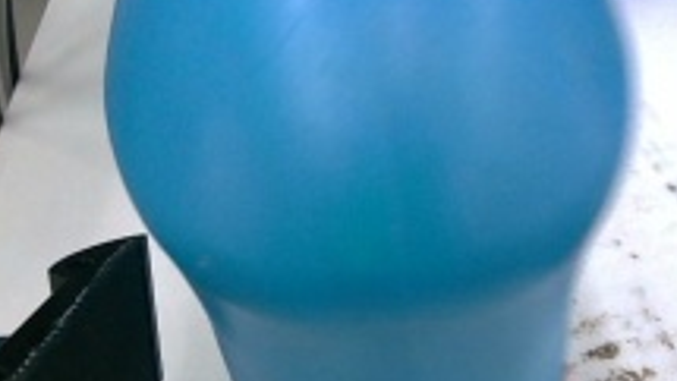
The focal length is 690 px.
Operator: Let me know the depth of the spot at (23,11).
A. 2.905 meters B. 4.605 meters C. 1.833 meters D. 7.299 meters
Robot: C
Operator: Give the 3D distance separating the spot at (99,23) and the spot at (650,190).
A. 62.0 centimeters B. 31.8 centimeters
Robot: B
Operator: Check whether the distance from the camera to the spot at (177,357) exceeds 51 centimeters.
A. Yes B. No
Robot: B
